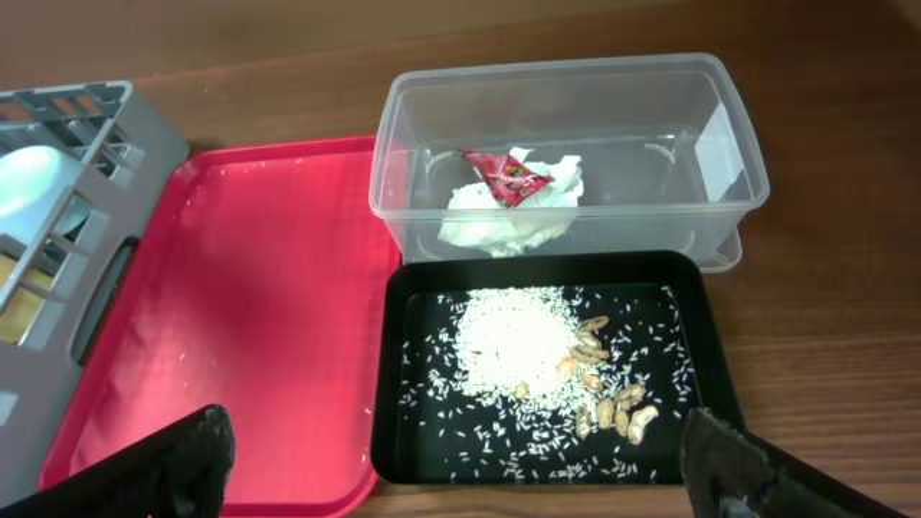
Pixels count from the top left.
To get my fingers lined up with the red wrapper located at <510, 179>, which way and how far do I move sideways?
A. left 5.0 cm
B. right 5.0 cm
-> B
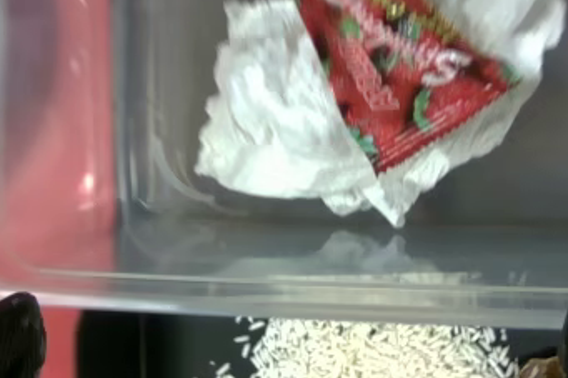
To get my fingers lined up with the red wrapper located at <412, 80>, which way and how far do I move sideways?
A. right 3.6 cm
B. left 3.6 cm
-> A
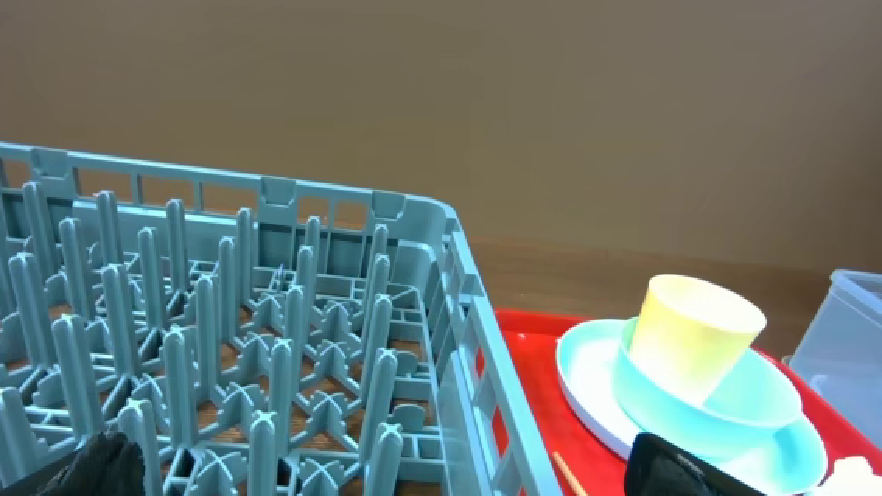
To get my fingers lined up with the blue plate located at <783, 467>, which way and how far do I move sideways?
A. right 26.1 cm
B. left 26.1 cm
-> A
